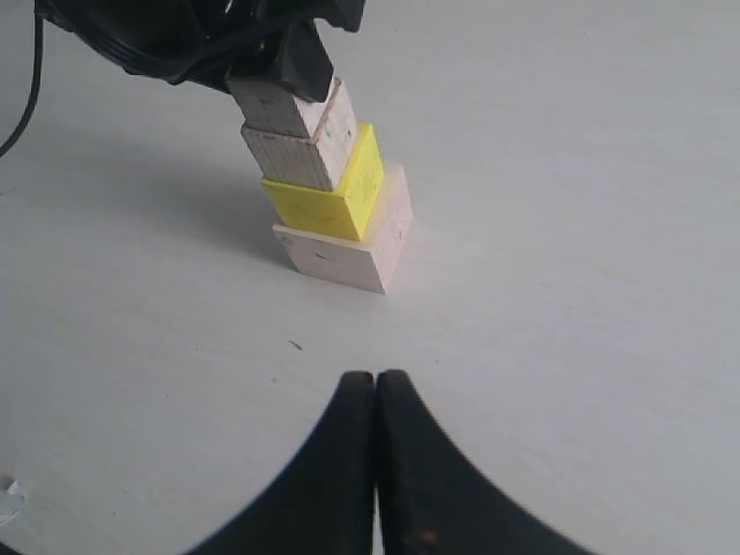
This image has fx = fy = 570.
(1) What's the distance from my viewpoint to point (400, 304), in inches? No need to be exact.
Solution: 18
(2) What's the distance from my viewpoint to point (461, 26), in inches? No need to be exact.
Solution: 24
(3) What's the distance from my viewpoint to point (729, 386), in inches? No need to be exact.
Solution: 15
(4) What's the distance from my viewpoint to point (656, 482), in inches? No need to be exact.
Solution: 15
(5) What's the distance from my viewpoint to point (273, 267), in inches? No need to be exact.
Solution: 20
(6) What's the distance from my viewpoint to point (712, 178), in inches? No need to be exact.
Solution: 18
